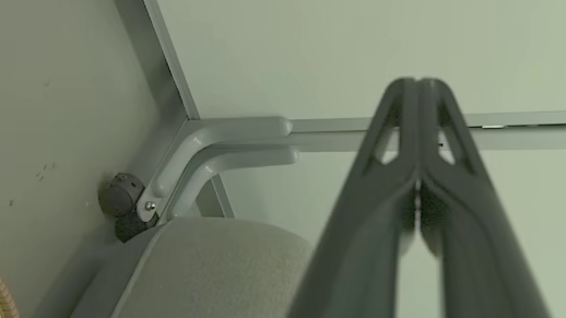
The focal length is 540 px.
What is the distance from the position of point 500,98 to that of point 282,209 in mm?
484

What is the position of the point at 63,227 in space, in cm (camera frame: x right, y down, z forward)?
(-28.3, 8.6, 80.8)

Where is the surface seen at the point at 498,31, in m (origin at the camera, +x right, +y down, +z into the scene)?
(0.316, -0.185, 0.733)

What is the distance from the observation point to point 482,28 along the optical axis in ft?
2.419

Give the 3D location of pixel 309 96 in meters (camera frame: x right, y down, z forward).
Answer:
(0.046, -0.104, 0.900)

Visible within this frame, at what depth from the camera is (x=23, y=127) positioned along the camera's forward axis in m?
0.729

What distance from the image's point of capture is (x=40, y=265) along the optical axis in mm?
774

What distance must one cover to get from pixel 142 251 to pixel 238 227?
126mm

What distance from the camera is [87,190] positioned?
2.781 feet

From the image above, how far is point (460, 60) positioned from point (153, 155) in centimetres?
55.1

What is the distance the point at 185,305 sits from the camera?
0.706 m

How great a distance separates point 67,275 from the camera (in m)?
0.821

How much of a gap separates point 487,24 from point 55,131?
2.007ft

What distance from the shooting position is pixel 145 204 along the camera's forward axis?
2.897ft

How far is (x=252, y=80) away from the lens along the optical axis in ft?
2.961

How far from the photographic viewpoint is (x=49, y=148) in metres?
0.773
